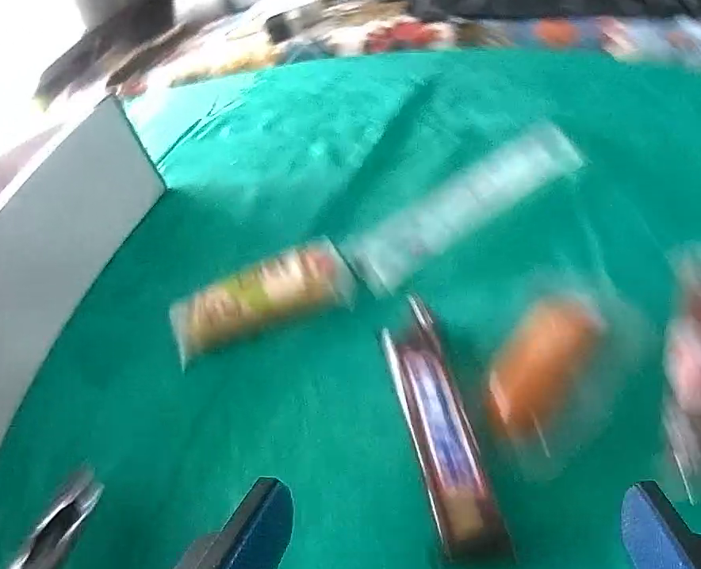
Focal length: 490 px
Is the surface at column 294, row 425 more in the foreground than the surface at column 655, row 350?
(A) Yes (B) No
B
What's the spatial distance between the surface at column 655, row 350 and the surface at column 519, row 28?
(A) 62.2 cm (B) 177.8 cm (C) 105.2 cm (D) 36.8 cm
A
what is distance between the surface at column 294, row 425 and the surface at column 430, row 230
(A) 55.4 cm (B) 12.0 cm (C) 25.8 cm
B
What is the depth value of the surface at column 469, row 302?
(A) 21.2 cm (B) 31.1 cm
A
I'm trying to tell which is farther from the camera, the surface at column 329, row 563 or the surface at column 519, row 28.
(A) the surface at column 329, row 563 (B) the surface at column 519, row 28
B
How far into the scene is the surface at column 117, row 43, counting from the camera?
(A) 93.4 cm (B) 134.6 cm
B
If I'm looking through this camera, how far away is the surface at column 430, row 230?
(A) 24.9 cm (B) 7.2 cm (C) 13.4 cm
A
